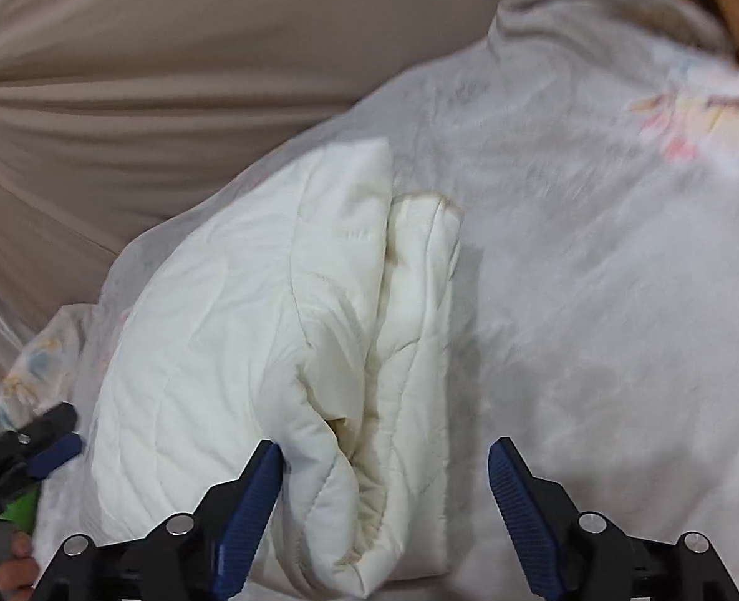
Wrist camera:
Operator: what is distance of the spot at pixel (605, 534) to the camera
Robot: About 58mm.
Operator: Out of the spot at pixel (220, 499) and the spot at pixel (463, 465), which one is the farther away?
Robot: The spot at pixel (463, 465).
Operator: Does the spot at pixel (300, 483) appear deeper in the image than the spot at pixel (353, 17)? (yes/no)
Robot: No.
